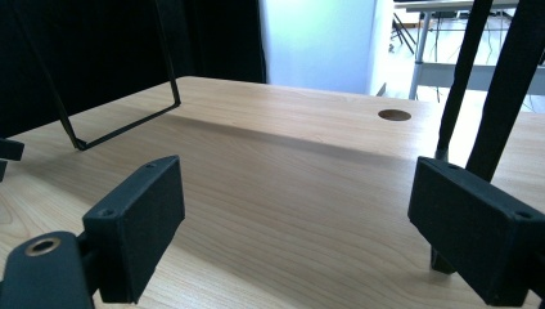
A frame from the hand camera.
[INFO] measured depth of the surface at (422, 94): 227.7 cm
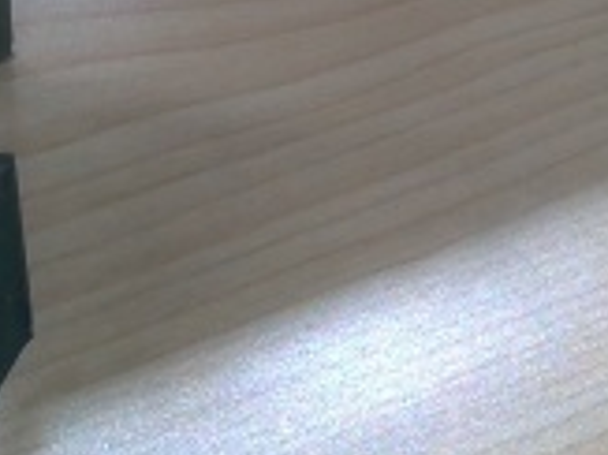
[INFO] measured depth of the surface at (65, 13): 16.0 cm
